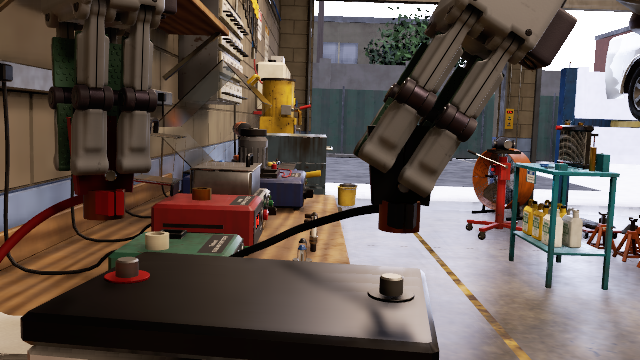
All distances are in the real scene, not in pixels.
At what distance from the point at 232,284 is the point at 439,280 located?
4.22m

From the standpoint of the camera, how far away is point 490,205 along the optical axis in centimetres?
783.4

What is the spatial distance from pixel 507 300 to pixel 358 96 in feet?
54.74

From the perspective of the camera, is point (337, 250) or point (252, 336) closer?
point (252, 336)

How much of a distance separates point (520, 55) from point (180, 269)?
0.29m

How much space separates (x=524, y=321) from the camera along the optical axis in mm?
3587

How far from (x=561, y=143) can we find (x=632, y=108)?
3479mm

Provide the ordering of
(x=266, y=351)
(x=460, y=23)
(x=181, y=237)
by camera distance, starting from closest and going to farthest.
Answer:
(x=266, y=351)
(x=460, y=23)
(x=181, y=237)

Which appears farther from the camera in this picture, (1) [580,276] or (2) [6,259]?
(1) [580,276]

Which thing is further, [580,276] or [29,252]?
[580,276]

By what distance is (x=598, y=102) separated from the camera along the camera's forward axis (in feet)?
67.72

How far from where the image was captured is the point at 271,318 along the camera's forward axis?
349 mm

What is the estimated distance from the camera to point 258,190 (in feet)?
5.76

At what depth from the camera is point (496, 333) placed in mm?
3363

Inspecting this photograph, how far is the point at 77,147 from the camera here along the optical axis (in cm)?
37.4

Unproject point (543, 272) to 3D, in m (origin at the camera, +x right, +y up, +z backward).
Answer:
(1.834, -0.759, -4.820)

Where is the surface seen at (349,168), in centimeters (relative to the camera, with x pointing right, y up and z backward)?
(75.3, 29.4, -1499.8)

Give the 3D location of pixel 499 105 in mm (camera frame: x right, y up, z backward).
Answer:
(2695, 1118, -8816)

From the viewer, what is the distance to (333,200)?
2.23 metres

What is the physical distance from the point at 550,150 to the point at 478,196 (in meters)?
13.90

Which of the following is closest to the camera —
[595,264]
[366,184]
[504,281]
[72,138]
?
[72,138]

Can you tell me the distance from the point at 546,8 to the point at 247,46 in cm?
470.0

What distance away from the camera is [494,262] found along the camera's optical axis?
5.12 metres
